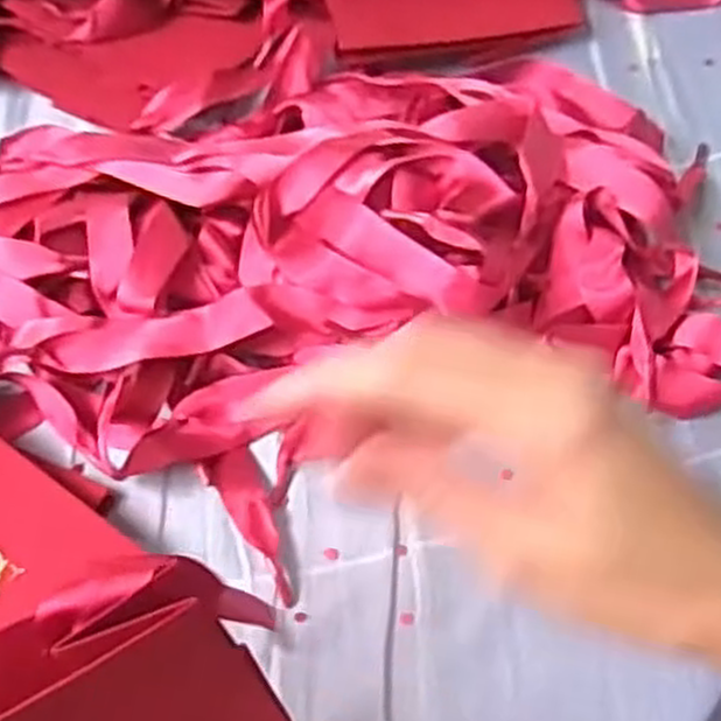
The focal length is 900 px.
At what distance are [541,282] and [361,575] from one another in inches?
6.28

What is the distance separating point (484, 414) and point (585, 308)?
0.20 m

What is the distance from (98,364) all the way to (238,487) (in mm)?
83

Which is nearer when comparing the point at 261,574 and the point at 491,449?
the point at 491,449

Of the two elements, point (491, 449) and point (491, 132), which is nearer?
point (491, 449)

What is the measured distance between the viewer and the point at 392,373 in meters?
0.23

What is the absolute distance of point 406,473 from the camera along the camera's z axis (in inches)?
9.08

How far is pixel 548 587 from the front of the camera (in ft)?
0.73

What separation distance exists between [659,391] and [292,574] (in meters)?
0.17

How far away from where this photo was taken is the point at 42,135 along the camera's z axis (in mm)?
471

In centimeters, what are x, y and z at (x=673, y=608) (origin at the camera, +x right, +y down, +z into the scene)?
(8.1, 6.3, 21.8)

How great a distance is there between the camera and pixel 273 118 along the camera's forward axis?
0.48 meters

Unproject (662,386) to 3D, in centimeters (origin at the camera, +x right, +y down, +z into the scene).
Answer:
(12.9, 1.3, 38.5)

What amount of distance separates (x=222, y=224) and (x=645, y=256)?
19.3 centimetres

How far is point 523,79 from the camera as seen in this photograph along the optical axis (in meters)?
0.51

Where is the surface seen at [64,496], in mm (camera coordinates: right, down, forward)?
(-125, 60, 381)

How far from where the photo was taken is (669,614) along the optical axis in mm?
219

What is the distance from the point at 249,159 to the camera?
17.43 inches

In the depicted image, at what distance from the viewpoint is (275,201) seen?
42.7cm

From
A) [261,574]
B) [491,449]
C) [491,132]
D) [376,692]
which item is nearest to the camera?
[491,449]

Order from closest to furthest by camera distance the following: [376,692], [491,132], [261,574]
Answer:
[376,692], [261,574], [491,132]

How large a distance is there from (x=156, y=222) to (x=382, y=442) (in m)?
0.23
